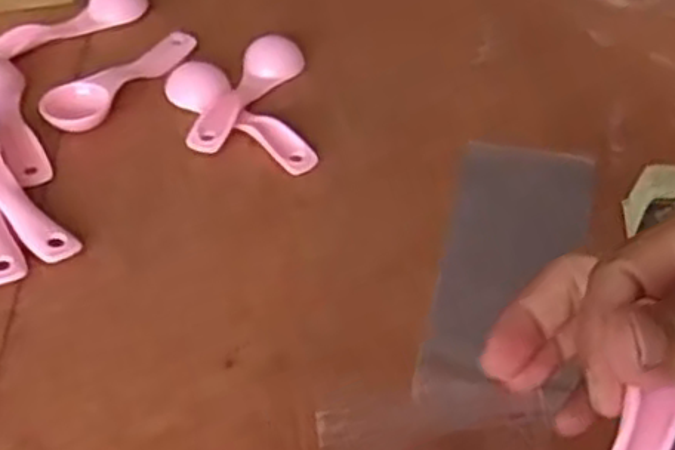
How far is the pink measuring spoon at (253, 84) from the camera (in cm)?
51.7
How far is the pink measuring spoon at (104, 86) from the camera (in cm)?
51.8
